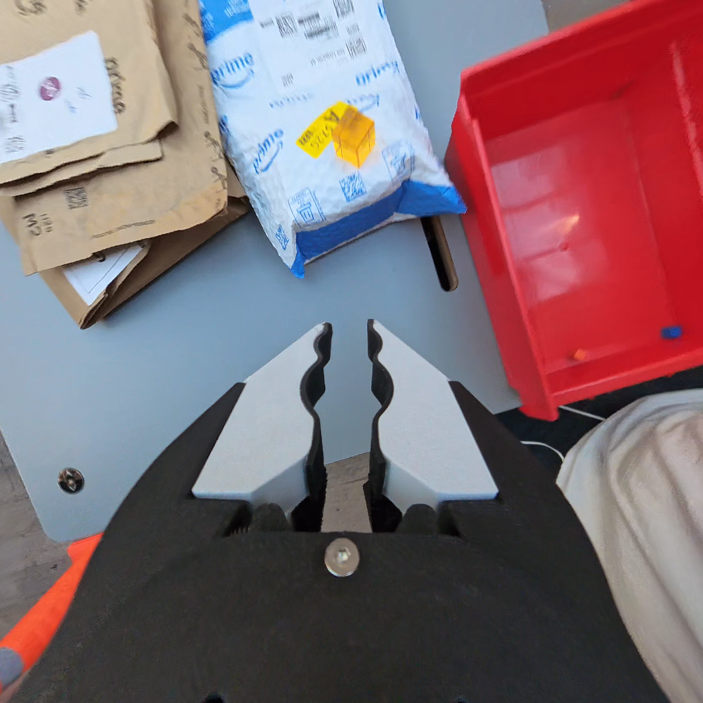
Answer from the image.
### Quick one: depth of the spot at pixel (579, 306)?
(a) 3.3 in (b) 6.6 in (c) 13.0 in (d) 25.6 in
(c) 13.0 in

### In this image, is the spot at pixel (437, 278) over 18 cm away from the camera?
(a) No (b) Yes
(b) Yes

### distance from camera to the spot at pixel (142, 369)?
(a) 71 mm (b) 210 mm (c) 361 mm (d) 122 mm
(c) 361 mm

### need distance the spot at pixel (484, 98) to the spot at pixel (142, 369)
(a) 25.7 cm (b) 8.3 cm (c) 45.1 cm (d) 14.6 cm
(c) 45.1 cm

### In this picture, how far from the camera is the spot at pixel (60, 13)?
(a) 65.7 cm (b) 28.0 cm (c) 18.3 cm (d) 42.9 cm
(b) 28.0 cm

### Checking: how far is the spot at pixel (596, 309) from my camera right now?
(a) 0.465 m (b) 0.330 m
(b) 0.330 m

